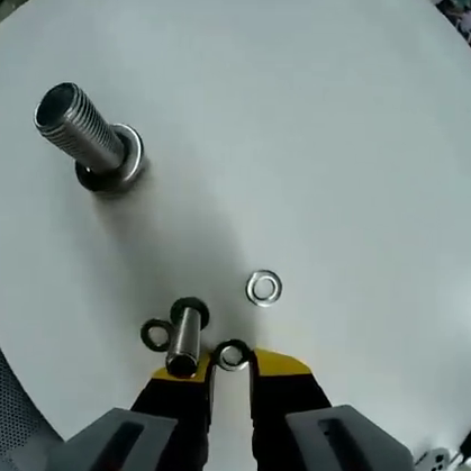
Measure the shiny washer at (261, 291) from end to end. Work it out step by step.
True size ≈ 2.0 cm
Edges: (255, 305), (272, 271)
Apparent size = √((272 - 255)² + (305 - 271)²) = 38 px
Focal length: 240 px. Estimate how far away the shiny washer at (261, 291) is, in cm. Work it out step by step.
Distance = focal length × true size / apparent size = 240 × 2.0 / 38 = 12.6 cm
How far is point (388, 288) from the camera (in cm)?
13.0
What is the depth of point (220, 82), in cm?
11.9
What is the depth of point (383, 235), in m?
0.129
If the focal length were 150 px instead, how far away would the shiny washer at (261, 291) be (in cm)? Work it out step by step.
Distance = focal length × true size / apparent size = 150 × 2.0 / 38 = 7.9 cm
